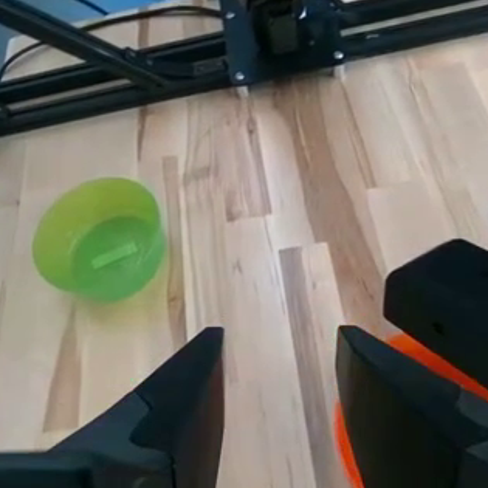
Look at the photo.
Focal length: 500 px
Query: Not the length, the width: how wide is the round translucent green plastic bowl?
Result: roughly 12.0 centimetres
